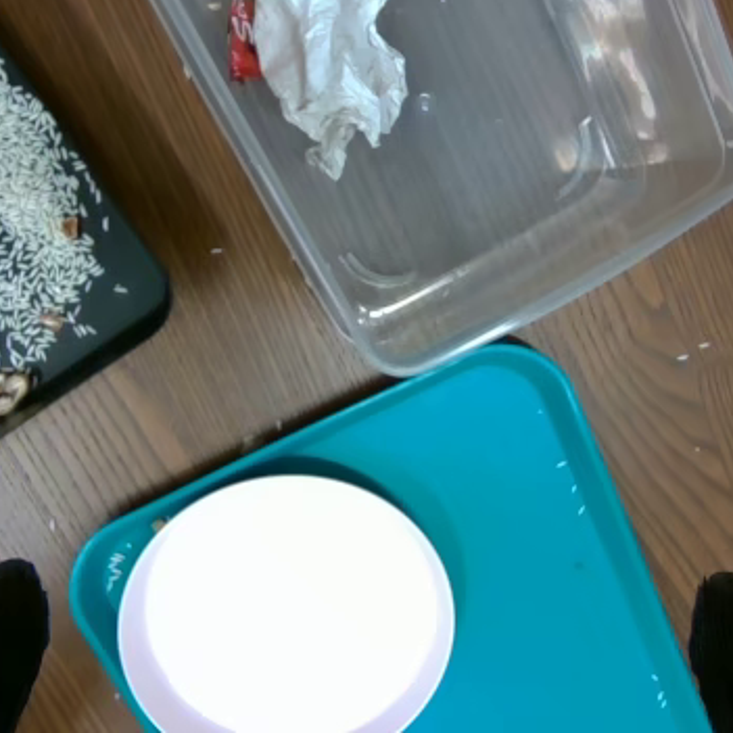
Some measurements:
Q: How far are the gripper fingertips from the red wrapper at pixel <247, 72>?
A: 28.9 cm
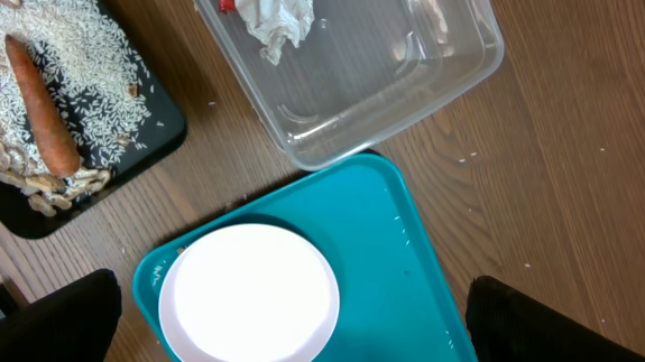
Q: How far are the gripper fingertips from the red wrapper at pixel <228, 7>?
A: 28.9 cm
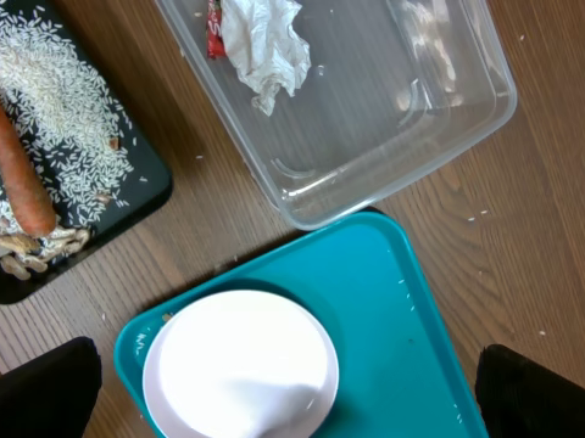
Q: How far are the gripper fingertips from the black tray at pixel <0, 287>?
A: 34.7 cm
